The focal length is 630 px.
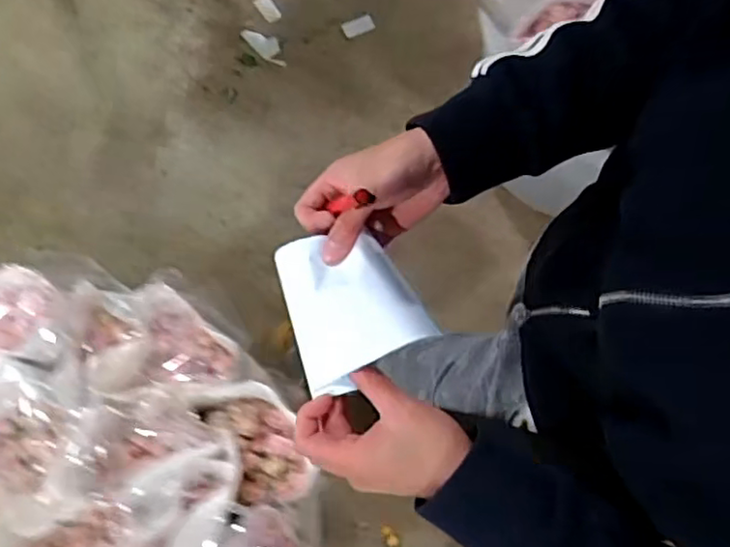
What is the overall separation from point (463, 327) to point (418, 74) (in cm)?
62.7

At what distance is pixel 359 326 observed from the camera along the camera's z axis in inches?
15.63

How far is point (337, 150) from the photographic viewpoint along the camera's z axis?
154.5cm

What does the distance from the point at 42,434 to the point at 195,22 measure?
43.87 inches

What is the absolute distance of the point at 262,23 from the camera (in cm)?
161.9

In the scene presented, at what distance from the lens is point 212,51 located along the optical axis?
1561mm

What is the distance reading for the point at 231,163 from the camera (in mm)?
1500

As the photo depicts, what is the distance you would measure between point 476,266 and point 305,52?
67.0cm

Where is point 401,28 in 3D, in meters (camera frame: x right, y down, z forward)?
(0.097, -0.650, 1.668)

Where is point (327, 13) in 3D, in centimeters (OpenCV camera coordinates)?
(-9.8, -67.5, 162.1)

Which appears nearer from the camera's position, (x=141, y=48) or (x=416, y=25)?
(x=141, y=48)

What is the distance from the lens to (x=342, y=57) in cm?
155.7

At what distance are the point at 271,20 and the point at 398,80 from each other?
0.378 metres

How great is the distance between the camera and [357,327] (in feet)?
1.304

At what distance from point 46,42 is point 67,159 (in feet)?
0.918

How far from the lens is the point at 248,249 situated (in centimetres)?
142.4

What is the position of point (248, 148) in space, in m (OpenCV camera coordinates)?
(-0.283, -0.305, 1.517)

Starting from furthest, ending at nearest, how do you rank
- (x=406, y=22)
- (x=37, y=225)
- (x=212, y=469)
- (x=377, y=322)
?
(x=406, y=22) → (x=37, y=225) → (x=212, y=469) → (x=377, y=322)

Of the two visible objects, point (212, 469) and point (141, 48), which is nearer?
point (212, 469)

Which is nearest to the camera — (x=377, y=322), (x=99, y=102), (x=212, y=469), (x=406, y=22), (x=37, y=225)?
(x=377, y=322)

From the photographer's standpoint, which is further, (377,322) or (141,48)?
(141,48)

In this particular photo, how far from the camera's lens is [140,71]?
152.2cm

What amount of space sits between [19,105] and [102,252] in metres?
0.397
